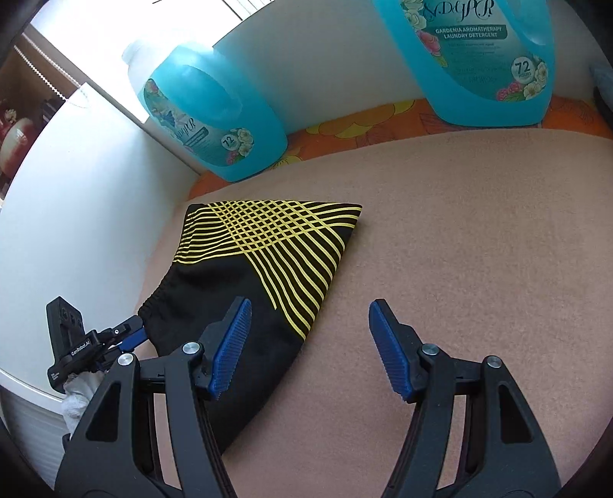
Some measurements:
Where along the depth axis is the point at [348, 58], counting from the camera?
20.3cm.
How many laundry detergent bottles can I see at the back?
Two bottles
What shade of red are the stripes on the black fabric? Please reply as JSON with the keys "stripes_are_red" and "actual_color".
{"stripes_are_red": false, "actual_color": "yellow"}
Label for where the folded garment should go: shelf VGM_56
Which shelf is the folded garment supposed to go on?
The folded garment should go on shelf VGM_56.
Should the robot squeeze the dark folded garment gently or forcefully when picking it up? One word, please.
Gently
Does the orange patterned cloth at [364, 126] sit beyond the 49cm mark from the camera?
No.
